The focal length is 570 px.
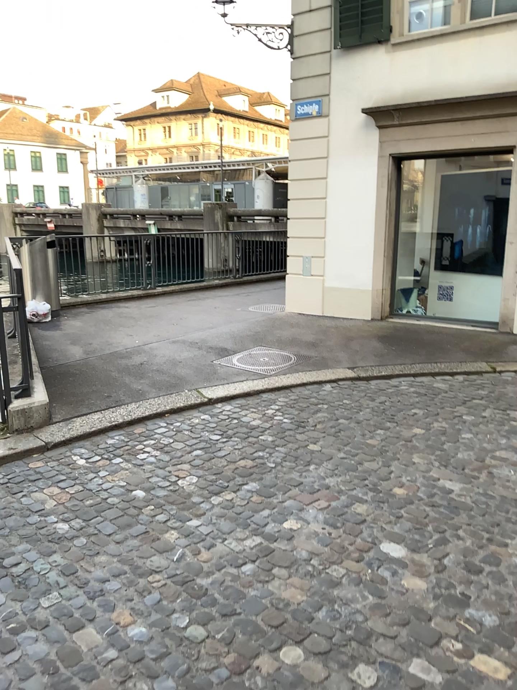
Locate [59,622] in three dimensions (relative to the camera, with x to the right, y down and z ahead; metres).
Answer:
(-0.80, 1.11, 2.29)

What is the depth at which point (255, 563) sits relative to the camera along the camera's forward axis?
262 centimetres

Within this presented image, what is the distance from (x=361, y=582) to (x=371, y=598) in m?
0.11

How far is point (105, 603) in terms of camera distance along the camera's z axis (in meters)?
2.39

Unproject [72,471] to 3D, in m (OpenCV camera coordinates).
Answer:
(-1.21, 0.83, 3.71)

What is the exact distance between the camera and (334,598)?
2348 mm

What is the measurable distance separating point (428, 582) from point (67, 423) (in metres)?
3.07

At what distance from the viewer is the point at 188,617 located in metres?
2.29

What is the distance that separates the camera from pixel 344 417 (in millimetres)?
4445

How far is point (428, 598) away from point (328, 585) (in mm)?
405

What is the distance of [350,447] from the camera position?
3.88 meters

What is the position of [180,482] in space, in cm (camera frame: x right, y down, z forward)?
(-48, 85, 350)

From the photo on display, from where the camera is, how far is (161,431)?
436 cm

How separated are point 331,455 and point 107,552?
1.59m

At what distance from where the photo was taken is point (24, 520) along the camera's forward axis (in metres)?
3.11

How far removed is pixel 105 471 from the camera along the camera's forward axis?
145 inches
